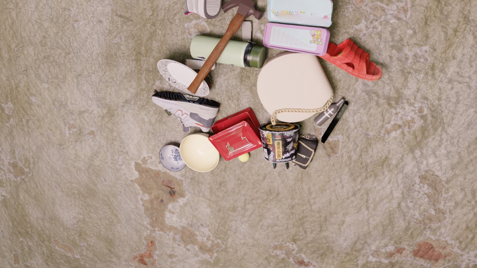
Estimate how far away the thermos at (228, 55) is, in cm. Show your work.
Opposite edges: (190, 46), (265, 57)
Real size across the view ≈ 23.7 cm
Apparent size = √((265 - 190)² + (57 - 46)²) = 76 px
Focal length ≈ 340 px
Depth = focal length × real size / apparent size = 340 × 23.7 / 76 = 106.0 cm
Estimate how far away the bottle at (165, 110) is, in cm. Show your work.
Opposite edges: (154, 89), (169, 115)
Real size across the view ≈ 11.0 cm
Apparent size = √((169 - 154)² + (115 - 89)²) = 30 px
Depth = focal length × real size / apparent size = 340 × 11.0 / 30 = 124.7 cm
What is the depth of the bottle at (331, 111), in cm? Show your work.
Opposite edges: (315, 123), (344, 99)
Real size across the view ≈ 12.0 cm
Apparent size = √((344 - 315)² + (123 - 99)²) = 38 px
Depth = focal length × real size / apparent size = 340 × 12.0 / 38 = 107.4 cm
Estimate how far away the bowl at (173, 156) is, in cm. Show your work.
Opposite edges: (166, 145), (176, 171)
Real size across the view ≈ 10.9 cm
Apparent size = √((176 - 166)² + (171 - 145)²) = 28 px
Depth = focal length × real size / apparent size = 340 × 10.9 / 28 = 132.4 cm
